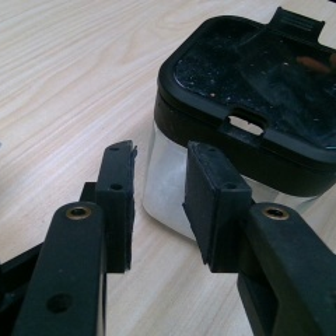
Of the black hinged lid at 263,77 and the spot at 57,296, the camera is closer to the spot at 57,296.
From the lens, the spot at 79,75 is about 24.0 cm away.
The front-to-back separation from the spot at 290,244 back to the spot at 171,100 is 4.1 cm.
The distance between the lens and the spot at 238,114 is 10.5 cm.
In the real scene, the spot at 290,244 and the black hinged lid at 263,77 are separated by 7.2 cm, point to point.
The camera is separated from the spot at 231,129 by 10.5 cm.
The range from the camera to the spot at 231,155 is 9.8 cm.
